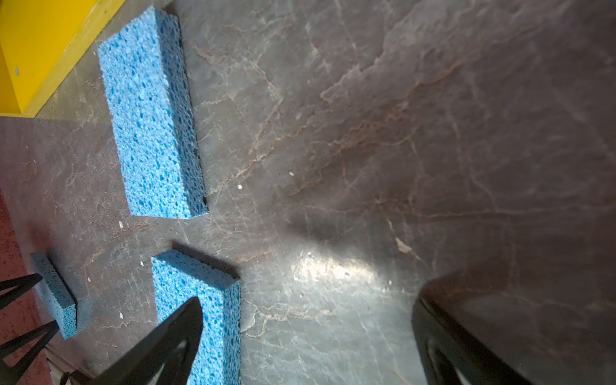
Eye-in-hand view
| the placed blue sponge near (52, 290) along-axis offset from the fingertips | 163 mm |
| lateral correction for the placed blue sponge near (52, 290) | left |
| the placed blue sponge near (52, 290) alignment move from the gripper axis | 367 mm left; 184 mm down |
